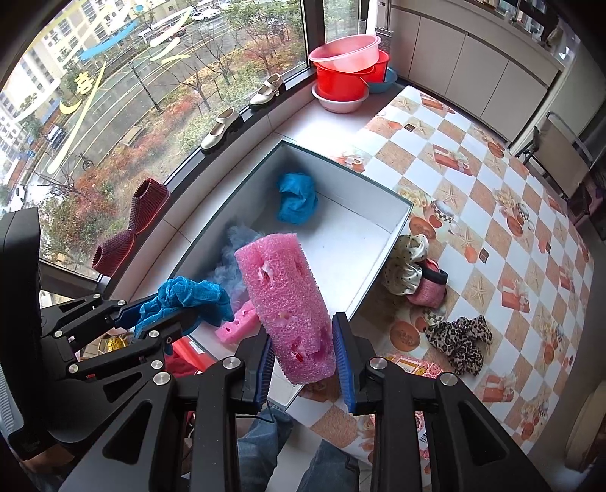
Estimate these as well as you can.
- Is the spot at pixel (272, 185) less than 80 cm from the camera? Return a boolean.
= true
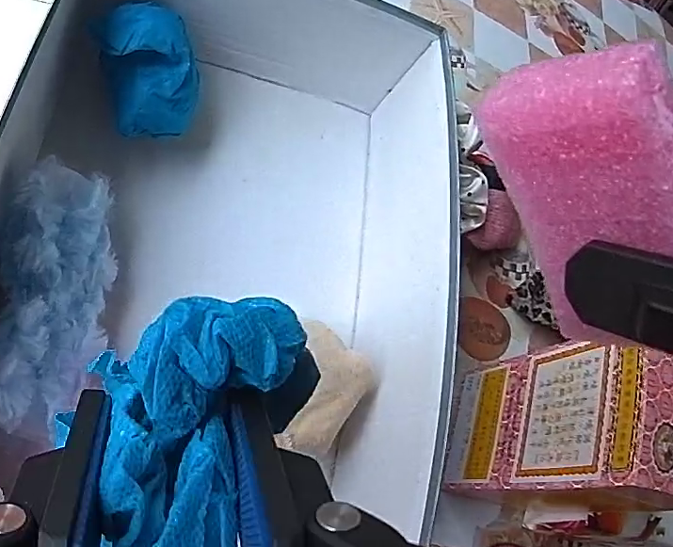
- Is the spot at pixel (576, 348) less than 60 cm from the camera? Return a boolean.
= true
